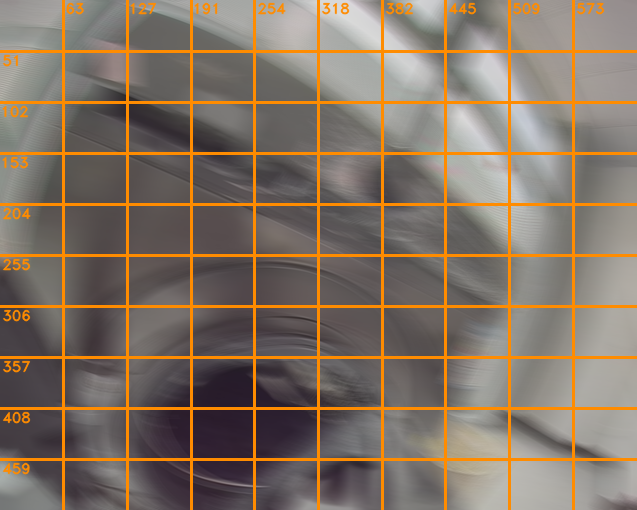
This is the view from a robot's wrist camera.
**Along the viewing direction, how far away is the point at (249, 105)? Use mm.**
172 mm

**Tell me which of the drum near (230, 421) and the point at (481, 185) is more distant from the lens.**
the point at (481, 185)

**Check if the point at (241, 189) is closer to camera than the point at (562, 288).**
yes

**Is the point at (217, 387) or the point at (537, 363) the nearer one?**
the point at (217, 387)

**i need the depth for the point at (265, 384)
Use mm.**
491 mm

